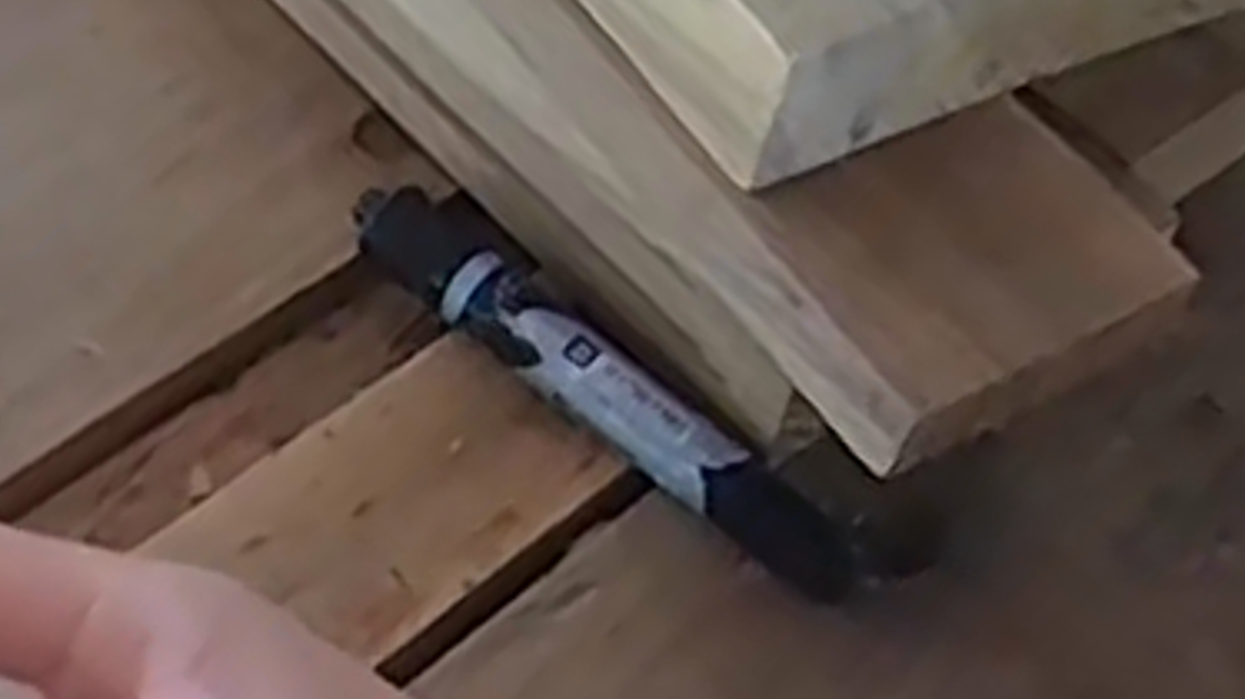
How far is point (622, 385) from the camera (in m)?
0.407
